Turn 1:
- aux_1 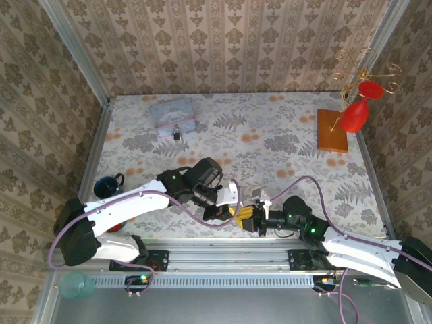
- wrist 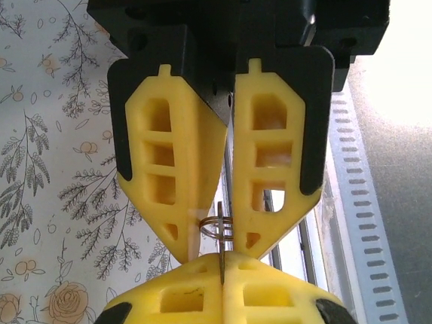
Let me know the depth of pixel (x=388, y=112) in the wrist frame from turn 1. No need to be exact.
13 inches
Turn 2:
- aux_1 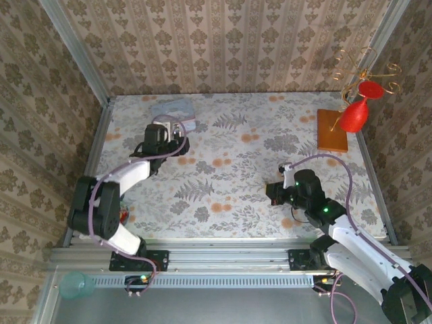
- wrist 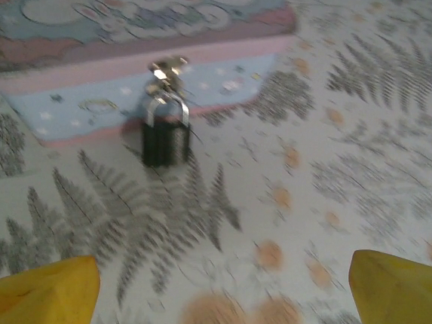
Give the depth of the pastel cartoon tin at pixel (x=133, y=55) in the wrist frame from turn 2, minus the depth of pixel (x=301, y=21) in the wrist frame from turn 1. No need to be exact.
3 inches
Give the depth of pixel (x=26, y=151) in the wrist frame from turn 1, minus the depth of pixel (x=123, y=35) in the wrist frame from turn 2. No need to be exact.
3 inches
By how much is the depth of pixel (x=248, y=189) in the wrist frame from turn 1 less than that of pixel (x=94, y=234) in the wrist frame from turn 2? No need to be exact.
4 inches
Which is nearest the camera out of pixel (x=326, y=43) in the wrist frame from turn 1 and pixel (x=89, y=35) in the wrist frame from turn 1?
pixel (x=326, y=43) in the wrist frame from turn 1
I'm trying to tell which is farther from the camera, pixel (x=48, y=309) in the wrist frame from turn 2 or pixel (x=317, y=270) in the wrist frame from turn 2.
pixel (x=317, y=270) in the wrist frame from turn 2
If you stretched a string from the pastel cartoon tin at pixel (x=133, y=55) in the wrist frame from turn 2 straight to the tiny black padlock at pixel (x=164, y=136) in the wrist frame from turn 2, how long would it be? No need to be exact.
2 inches
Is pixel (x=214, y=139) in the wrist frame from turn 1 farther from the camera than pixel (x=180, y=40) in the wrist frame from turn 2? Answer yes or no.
no
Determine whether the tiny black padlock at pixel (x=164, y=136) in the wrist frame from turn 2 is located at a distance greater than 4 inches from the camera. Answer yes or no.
yes
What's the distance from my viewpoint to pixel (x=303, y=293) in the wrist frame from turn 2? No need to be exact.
8 inches
